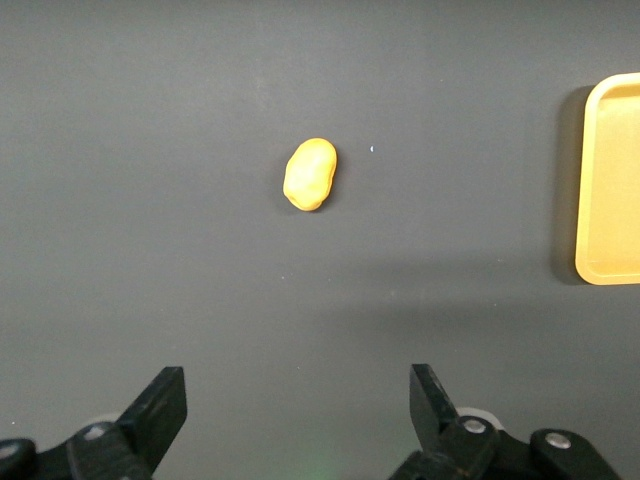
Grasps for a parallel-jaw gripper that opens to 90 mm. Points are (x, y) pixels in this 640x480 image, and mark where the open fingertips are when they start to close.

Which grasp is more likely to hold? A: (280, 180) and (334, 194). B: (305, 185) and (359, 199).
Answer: A

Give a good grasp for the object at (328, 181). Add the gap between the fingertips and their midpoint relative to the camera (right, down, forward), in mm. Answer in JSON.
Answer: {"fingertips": [[280, 167], [340, 181]], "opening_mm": 83, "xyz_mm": [-17, -94, 518]}

